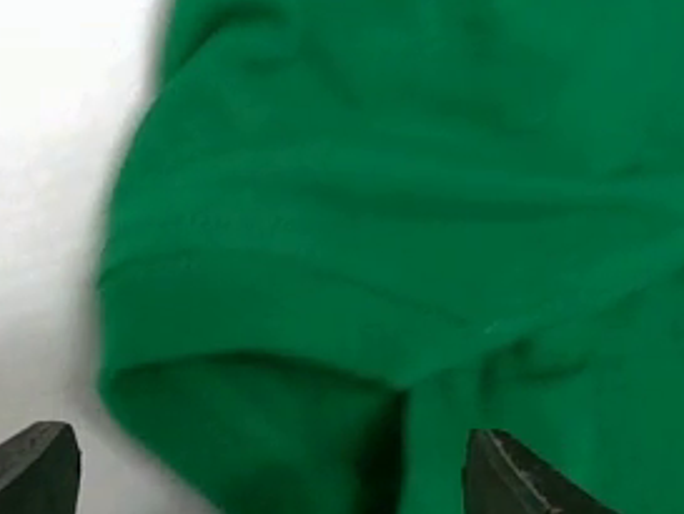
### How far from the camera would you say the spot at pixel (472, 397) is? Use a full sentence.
Seen from the camera, the spot at pixel (472, 397) lies at a depth of 0.213 m.

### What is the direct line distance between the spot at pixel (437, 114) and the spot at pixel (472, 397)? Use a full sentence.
Measured in 3D, the distance from the spot at pixel (437, 114) to the spot at pixel (472, 397) is 0.061 m.

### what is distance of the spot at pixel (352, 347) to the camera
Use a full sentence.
As far as I can tell, the spot at pixel (352, 347) is 0.194 m from the camera.

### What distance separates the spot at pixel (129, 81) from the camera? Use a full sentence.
The estimated depth of the spot at pixel (129, 81) from the camera is 0.190 m.

